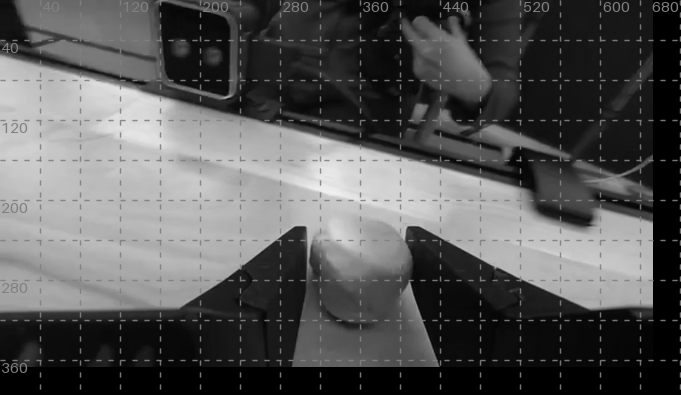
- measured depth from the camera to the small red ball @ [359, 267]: 9 centimetres
